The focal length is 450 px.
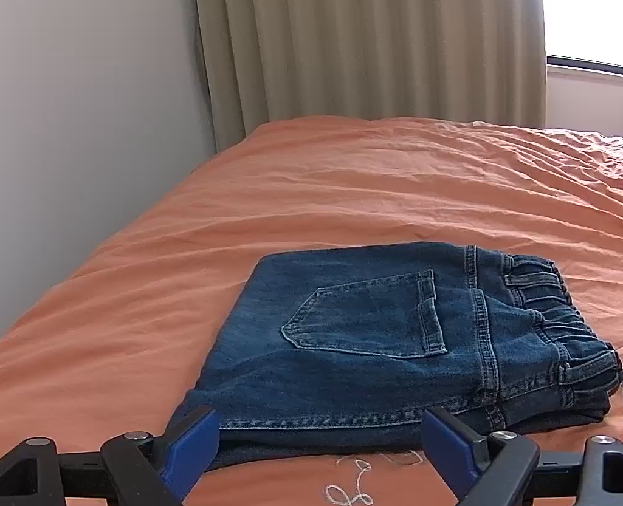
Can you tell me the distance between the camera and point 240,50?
184.2cm

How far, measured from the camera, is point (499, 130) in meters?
1.119

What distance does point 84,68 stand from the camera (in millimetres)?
1194

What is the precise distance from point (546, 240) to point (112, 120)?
52.04 inches

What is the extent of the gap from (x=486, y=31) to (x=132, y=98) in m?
1.341

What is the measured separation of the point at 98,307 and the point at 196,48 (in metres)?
1.727

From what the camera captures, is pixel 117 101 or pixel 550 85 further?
pixel 550 85

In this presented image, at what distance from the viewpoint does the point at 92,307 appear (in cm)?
49.7

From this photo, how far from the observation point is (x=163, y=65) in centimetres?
162.8

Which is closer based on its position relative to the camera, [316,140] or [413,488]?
[413,488]

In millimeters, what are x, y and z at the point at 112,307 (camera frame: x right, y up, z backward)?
(-233, -58, -496)

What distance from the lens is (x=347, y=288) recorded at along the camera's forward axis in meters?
0.447

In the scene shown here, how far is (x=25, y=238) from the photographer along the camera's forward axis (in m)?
1.013

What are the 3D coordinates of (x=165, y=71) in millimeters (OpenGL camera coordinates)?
(-574, 730, -1647)

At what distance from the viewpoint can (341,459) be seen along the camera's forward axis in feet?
0.966

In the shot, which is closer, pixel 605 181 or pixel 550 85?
pixel 605 181

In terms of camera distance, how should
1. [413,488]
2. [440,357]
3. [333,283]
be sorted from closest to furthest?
[413,488]
[440,357]
[333,283]

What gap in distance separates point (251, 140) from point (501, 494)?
3.630ft

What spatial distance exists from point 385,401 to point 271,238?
34.5cm

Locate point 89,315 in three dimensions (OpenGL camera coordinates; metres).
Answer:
(-0.260, -0.067, -0.486)

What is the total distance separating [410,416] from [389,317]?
0.117m

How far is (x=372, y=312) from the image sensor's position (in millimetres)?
405

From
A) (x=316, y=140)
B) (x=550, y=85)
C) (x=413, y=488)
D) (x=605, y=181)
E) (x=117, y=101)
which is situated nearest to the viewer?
(x=413, y=488)
